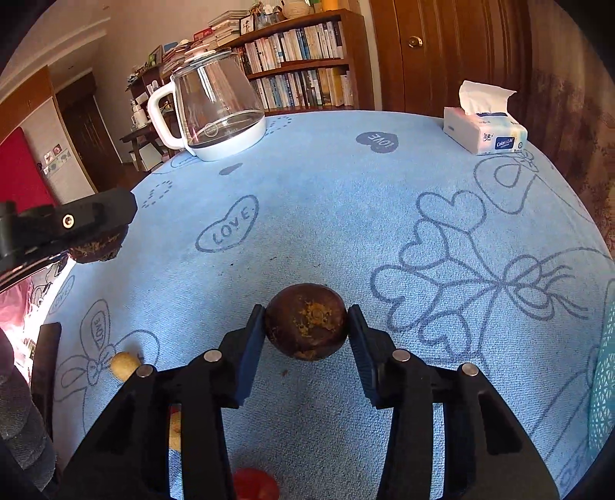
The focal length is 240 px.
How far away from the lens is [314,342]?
0.331 ft

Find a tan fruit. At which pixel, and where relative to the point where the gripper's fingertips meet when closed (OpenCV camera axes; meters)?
(124, 365), offset (-0.139, 0.050, -0.004)

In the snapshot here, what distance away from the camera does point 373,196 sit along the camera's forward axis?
0.222 m

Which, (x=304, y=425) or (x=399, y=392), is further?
(x=304, y=425)

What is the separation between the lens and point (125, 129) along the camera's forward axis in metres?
2.682

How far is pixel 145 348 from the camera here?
153 mm

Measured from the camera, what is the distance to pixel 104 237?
0.082m

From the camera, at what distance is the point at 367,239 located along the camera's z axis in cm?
18.8

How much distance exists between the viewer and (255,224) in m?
0.227

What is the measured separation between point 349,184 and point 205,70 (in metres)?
0.301

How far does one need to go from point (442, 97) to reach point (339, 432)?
4.403ft

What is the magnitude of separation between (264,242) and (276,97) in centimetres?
133.8

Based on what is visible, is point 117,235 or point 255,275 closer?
point 117,235

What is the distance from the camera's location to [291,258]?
19.0 cm

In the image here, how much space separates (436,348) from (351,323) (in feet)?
0.216

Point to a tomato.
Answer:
(256, 483)

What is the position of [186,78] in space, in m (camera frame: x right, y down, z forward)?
(-0.193, -0.282, 0.271)

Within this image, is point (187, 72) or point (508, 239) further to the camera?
point (187, 72)

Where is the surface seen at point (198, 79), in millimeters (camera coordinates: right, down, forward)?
(-172, -279, 277)
